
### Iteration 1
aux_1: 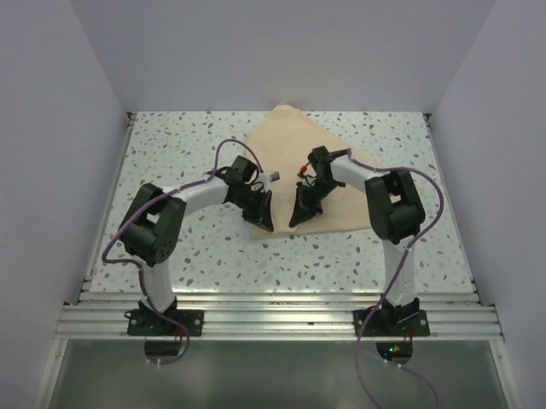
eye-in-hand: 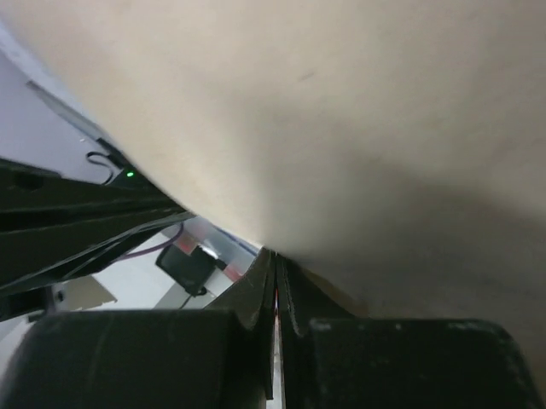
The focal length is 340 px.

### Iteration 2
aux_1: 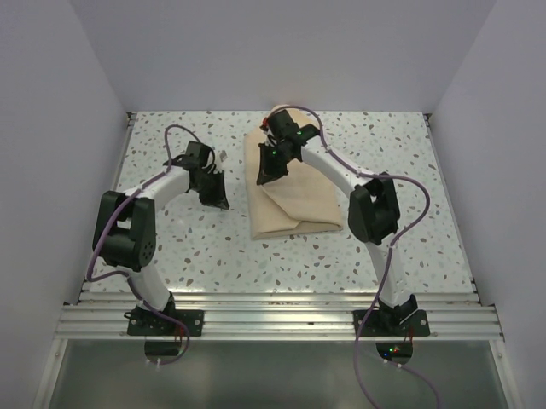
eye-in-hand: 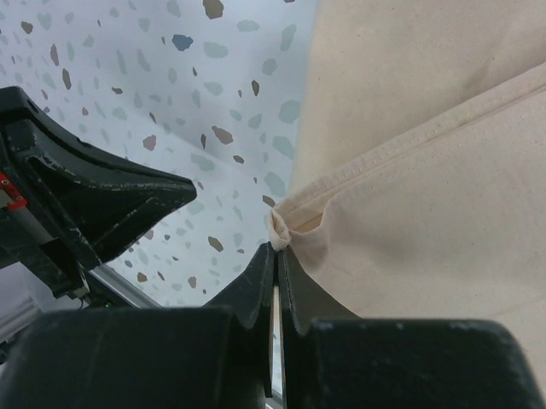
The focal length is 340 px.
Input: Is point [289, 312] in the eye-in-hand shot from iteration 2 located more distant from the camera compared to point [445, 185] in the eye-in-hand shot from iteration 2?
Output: nope
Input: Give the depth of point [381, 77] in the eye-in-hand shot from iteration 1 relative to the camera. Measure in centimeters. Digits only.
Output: 6.6
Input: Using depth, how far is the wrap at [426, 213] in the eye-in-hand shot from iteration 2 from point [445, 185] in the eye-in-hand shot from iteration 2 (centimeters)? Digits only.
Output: 1.7
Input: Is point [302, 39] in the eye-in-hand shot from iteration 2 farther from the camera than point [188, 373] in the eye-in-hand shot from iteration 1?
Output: yep
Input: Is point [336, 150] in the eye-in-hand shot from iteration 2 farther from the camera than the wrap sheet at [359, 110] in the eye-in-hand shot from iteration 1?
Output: yep
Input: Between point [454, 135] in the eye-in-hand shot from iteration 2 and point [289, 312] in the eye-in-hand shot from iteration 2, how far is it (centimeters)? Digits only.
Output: 13.2
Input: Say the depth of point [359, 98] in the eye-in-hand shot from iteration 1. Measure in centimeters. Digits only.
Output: 7.1
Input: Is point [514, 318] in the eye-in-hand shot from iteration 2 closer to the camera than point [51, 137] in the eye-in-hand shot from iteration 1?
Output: yep
